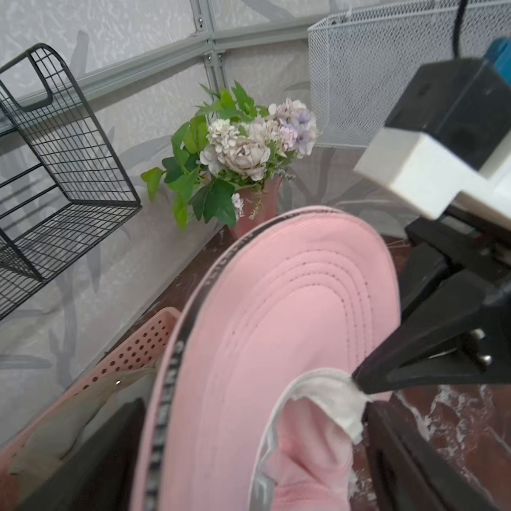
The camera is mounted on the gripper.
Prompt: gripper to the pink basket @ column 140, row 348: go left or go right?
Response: left

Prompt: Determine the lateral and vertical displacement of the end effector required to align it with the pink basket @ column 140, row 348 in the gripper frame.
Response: left by 19.0 cm and down by 26.2 cm

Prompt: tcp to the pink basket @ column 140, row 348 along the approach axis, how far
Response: ~30.1 cm

